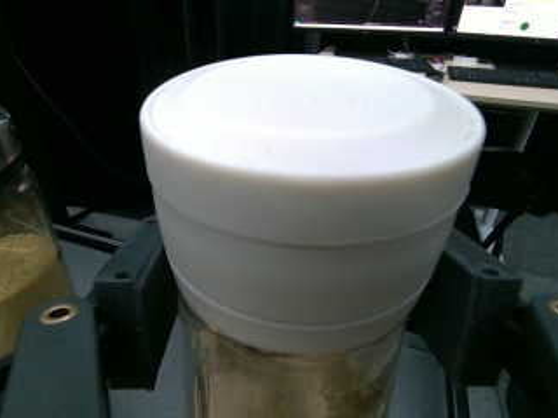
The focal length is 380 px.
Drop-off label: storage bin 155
### Is the spot at 459,272 nearer to the camera than the spot at 543,101, or the other way round?
The spot at 459,272.

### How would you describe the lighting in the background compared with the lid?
Darker background, brightly lit lid

### Measure how far the spot at 163,115 and the white-lidded jar seen at 313,175 are from each other. No need to be exact. Say it as you would aloud.
Twenty-eight millimetres.

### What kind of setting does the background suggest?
An indoor workspace with a computer desk

### Need depth of the white-lidded jar seen at 313,175 from the camera. No need to be exact. Say it as you would aloud.
Forty-nine millimetres.

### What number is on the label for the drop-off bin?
155

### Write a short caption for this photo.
Gripper holding a jar by its white lid

